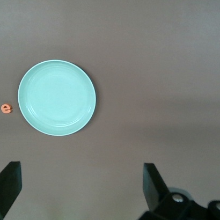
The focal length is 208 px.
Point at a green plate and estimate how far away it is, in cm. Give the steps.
Position in the image: (57, 97)
Edges: (17, 97), (96, 97)
Size in the image = 96 - 17 = 79 px
Actual size ≈ 19.9 cm
Distance = focal length × actual size / size in the image = 208 × 19.9 / 79 = 52.4 cm
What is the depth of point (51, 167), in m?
0.592
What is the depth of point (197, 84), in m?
0.530
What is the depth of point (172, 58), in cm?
52.0
